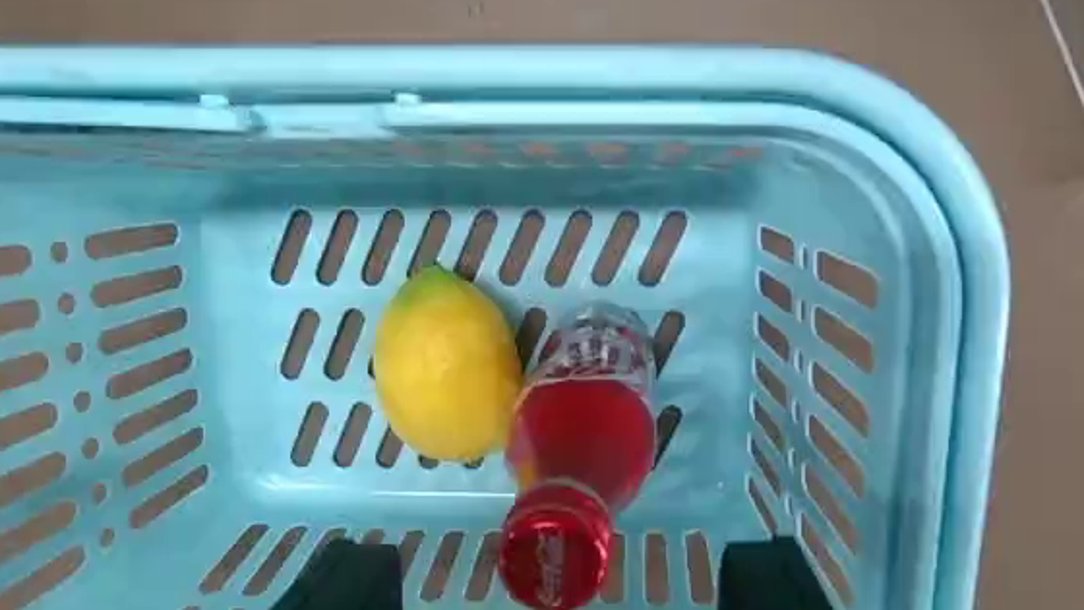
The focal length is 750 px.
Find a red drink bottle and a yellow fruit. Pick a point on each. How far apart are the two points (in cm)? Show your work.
Red drink bottle: pixel (568, 440), depth ≈ 22.4 cm
Yellow fruit: pixel (448, 365), depth ≈ 30.7 cm
Gap in the image plane ≈ 5.7 cm
Depth gap = 30.7 - 22.4 = 8.3 cm
Total distance = sqrt(gap in the image plane^2 + depth gap^2) = sqrt(5.7^2 + 8.3^2) = 10.1 cm
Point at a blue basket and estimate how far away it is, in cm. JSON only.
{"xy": [957, 332], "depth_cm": 17.3}
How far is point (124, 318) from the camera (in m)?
0.302
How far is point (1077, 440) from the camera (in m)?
0.366
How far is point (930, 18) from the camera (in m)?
0.324
